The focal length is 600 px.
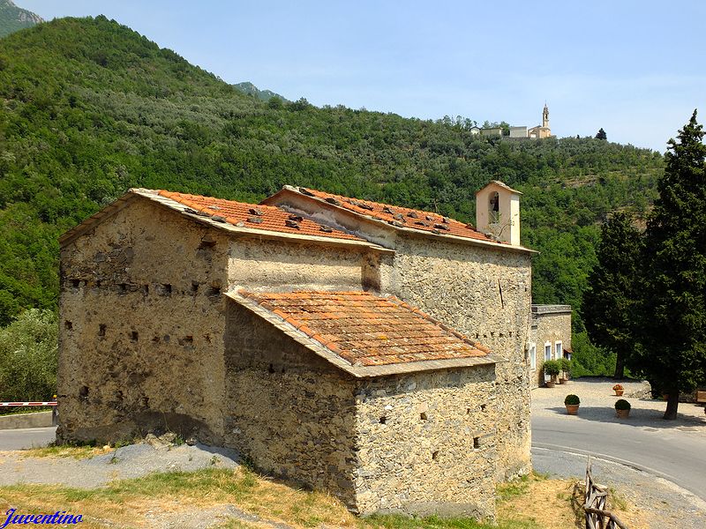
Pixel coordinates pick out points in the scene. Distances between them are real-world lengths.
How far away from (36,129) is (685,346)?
39968mm

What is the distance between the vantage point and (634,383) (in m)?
32.5

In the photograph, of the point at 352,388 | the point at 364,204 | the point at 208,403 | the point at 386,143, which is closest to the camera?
the point at 352,388

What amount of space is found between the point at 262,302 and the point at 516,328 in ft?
29.4

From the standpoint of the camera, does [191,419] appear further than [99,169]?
No

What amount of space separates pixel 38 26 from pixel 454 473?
7149 centimetres

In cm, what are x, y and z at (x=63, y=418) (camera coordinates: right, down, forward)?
(-566, 302, 1184)

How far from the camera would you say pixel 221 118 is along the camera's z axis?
62.8m

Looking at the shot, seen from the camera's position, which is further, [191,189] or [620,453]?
[191,189]

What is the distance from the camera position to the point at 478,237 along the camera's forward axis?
1559 cm

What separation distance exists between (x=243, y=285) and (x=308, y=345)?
6.29ft

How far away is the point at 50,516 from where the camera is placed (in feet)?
22.0

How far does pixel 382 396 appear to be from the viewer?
8.75m

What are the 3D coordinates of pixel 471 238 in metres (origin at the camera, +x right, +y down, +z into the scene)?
(2.86, -0.63, 14.55)

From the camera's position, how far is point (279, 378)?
9.24 metres

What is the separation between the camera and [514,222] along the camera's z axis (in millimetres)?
17141

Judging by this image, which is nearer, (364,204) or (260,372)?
(260,372)

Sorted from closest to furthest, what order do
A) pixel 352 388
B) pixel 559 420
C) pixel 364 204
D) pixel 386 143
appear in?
pixel 352 388, pixel 364 204, pixel 559 420, pixel 386 143

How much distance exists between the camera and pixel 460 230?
1573cm

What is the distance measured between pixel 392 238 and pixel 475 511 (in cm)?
531

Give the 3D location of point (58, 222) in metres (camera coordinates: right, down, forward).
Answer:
(-16.82, -2.40, 34.56)

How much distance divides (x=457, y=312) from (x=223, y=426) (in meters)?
6.45

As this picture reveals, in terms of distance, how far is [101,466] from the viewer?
31.1ft
